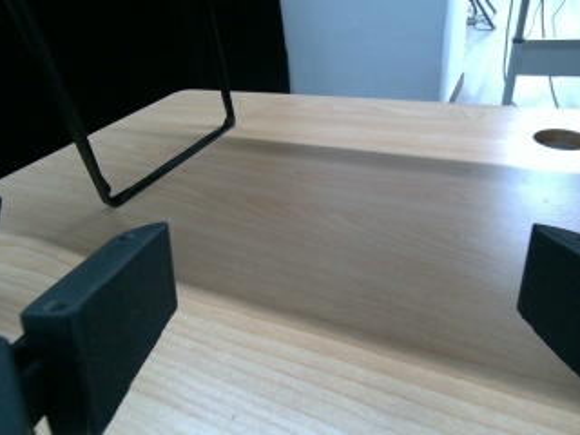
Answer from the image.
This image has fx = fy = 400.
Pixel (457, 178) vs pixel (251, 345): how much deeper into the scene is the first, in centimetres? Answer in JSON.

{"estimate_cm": 9.5}

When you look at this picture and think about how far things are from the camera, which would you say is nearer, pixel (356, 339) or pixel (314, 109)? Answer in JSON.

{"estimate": "pixel (356, 339)"}

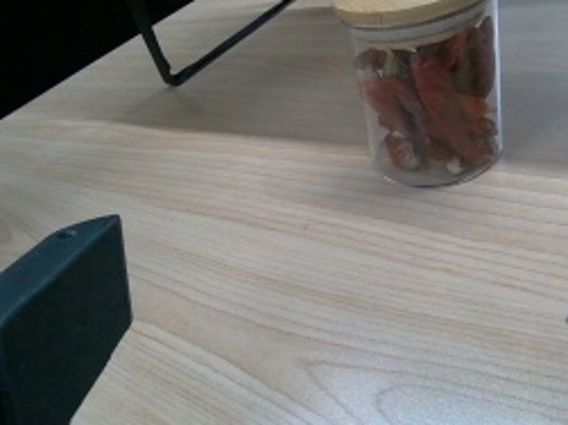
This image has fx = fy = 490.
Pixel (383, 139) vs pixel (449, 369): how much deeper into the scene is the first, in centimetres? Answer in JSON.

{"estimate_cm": 5.3}

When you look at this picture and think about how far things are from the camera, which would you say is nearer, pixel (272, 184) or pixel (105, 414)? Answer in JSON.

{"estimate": "pixel (105, 414)"}

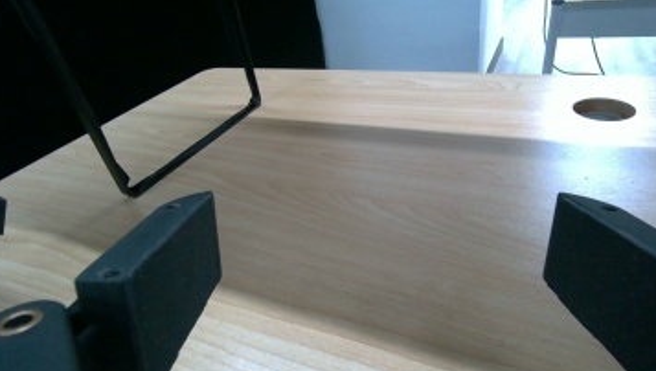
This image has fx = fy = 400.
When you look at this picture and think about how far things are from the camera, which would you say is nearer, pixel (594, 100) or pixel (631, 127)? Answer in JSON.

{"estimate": "pixel (631, 127)"}

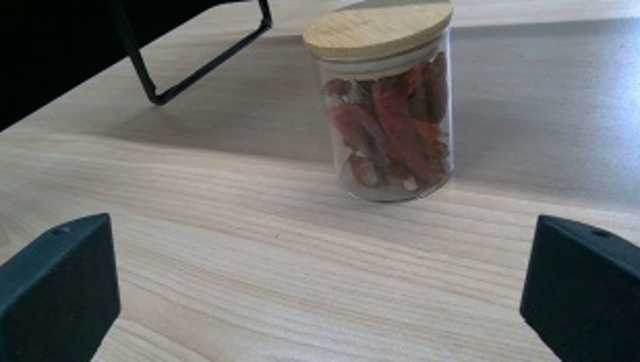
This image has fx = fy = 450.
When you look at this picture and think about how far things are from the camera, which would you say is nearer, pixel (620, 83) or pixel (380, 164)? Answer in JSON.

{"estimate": "pixel (380, 164)"}

